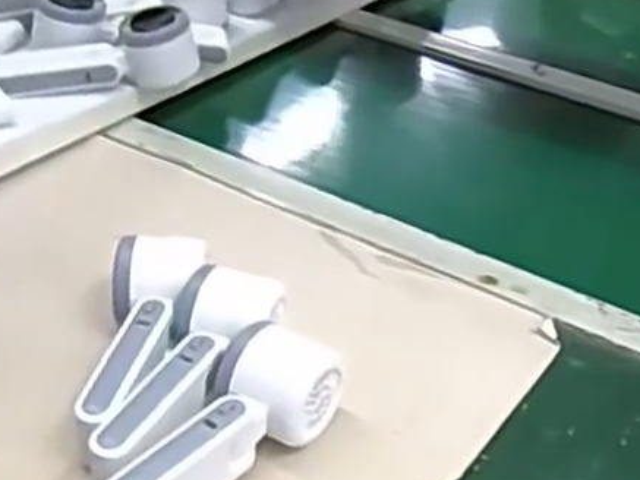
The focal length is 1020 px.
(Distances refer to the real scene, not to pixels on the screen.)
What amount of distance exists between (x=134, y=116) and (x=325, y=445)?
0.42 meters

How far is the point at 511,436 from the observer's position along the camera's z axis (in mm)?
593

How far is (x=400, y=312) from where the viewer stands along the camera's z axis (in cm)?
68.1

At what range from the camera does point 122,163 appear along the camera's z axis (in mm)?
788

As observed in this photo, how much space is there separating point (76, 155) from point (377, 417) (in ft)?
1.16

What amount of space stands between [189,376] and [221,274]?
0.07 metres

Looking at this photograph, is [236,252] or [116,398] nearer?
[116,398]

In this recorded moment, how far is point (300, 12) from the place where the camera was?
3.494 ft

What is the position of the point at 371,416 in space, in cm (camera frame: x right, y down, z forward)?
(3.0, 10.3, 59.8)

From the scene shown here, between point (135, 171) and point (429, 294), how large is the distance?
244 mm

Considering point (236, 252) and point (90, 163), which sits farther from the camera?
point (90, 163)

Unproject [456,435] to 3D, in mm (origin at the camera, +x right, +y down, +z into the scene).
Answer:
(79, 113, 590)

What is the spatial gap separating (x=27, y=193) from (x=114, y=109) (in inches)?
5.88

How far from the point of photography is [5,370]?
0.60 m

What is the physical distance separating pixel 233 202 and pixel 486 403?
0.26 metres

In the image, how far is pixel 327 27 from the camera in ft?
3.65

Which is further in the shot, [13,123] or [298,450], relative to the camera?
[13,123]

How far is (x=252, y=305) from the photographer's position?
0.61m

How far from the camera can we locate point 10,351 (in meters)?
0.61

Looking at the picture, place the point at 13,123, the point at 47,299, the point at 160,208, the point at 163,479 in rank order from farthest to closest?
the point at 13,123 > the point at 160,208 > the point at 47,299 > the point at 163,479

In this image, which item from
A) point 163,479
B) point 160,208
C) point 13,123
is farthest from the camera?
point 13,123

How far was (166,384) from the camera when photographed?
56.2cm

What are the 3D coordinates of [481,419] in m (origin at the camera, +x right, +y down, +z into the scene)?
(0.095, 0.106, 0.601)
